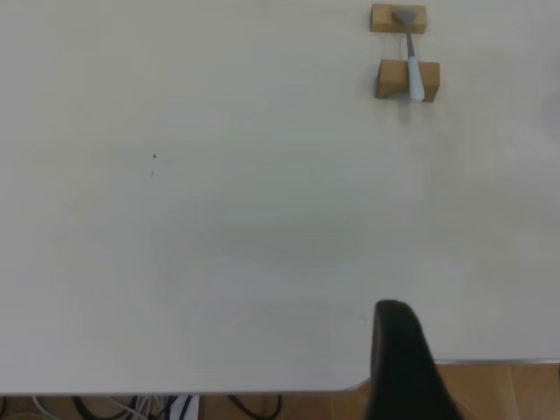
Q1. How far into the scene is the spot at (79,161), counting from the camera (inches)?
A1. Approximately 21.9 in.

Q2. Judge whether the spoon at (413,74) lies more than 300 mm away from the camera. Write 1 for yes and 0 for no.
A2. 1

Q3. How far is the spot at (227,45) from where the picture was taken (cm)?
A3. That's 61.8 cm.

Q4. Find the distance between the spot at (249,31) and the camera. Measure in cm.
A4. The depth is 62.6 cm.

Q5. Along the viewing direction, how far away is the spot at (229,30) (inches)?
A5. Around 24.7 in.

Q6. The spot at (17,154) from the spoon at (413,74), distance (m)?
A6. My estimate is 0.415 m.

